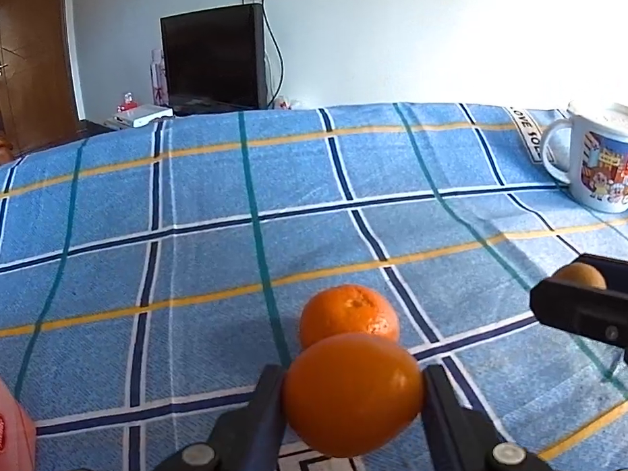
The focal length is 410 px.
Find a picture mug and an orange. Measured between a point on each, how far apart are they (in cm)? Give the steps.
Picture mug: at (610, 137), depth ≈ 30.8 cm
Orange: at (351, 390), depth ≈ 9.9 cm
Difference across the image ≈ 27.8 cm
Depth difference = 30.8 - 9.9 = 20.9 cm
Total distance = sqrt(difference across the image^2 + depth difference^2) = sqrt(27.8^2 + 20.9^2) = 34.8 cm
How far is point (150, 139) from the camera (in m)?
0.322
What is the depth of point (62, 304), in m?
0.223
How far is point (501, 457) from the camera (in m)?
0.074
